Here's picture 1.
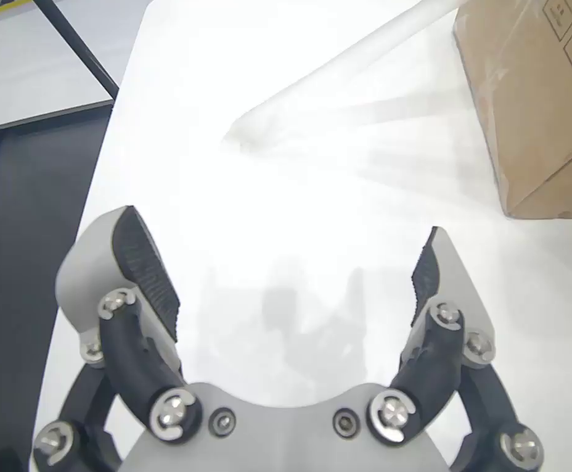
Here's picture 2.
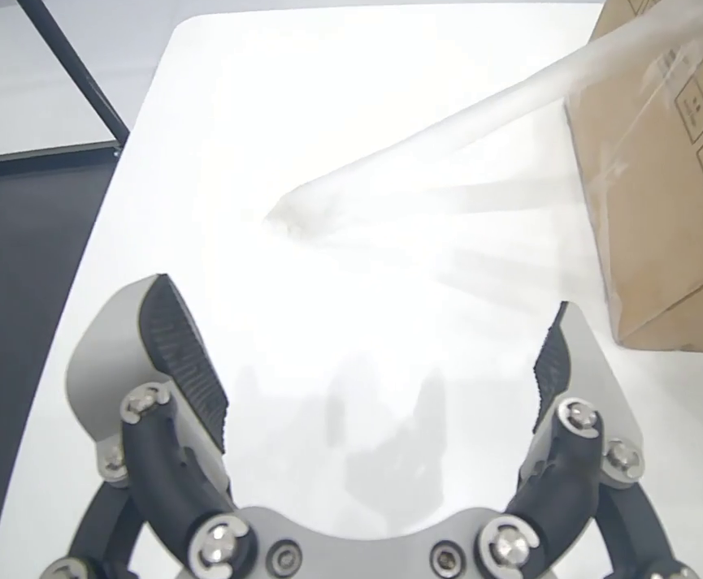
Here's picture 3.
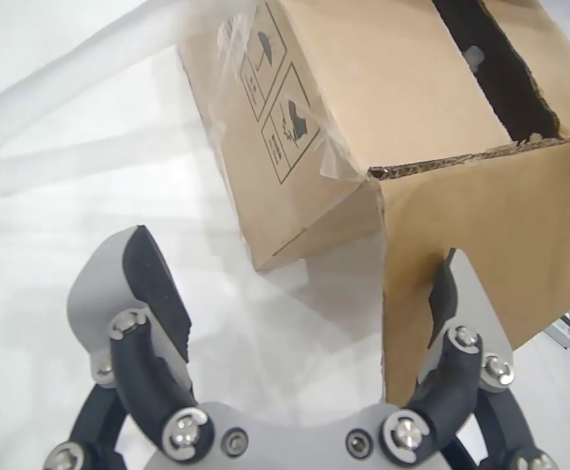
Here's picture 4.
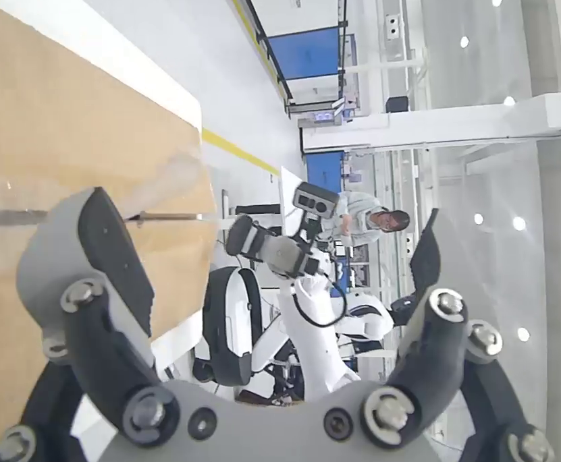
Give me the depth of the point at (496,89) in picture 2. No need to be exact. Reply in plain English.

Seen from the camera, the point at (496,89) in picture 2 lies at a depth of 352 millimetres.

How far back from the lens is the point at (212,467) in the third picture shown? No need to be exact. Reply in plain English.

Relative to the camera, the point at (212,467) in the third picture shown sits at a depth of 55 millimetres.

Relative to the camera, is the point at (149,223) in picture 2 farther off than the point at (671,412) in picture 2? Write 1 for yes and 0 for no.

1

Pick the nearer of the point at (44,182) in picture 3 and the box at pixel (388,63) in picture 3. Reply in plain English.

Between the point at (44,182) in picture 3 and the box at pixel (388,63) in picture 3, the one more in the foreground is the box at pixel (388,63) in picture 3.

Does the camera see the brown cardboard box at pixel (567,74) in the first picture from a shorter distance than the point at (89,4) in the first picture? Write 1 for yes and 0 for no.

1

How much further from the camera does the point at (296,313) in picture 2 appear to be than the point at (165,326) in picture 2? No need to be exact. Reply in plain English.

From the viewpoint, the point at (296,313) in picture 2 is farther than the point at (165,326) in picture 2 by approximately 167 millimetres.

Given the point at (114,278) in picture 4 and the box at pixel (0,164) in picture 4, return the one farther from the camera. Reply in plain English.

Between the point at (114,278) in picture 4 and the box at pixel (0,164) in picture 4, the object deeper in the scene is the box at pixel (0,164) in picture 4.

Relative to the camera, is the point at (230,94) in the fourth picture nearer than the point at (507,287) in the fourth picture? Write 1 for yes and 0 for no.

1

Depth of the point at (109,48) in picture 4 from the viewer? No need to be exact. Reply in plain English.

The distance between the camera and the point at (109,48) in picture 4 comes out to 462 millimetres.

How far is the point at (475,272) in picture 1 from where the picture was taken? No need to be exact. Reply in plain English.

Measured from the camera, the point at (475,272) in picture 1 is 214 millimetres away.

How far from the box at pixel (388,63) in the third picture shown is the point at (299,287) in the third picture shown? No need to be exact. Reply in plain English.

The Euclidean distance from the point at (299,287) in the third picture shown to the box at pixel (388,63) in the third picture shown measures 174 millimetres.

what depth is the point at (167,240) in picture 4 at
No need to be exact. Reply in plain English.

The camera depth at the point at (167,240) in picture 4 is 334 millimetres.

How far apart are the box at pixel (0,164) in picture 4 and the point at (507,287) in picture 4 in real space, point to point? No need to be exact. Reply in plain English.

The distance from the box at pixel (0,164) in picture 4 to the point at (507,287) in picture 4 is 6435 millimetres.

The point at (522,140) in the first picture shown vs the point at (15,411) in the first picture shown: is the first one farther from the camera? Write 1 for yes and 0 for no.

0

